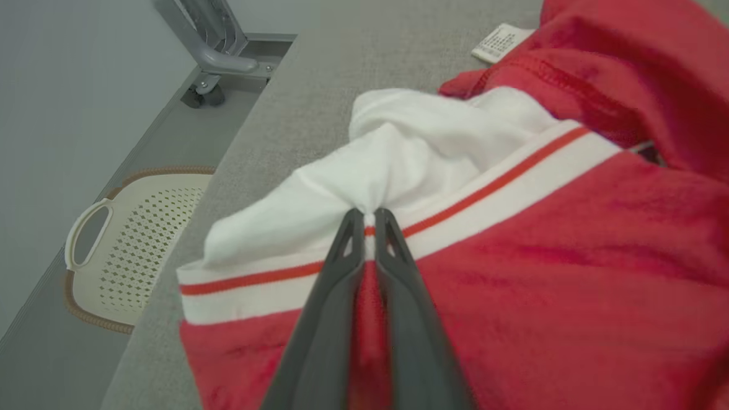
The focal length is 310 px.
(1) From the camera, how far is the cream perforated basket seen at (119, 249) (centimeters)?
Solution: 45.8cm
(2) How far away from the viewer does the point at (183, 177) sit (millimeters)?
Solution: 516mm
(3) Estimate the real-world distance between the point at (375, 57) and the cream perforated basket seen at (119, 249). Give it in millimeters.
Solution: 495mm
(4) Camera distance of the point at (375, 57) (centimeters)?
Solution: 21.0cm
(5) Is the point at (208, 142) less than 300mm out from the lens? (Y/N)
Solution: N
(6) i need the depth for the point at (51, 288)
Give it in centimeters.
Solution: 52.8cm
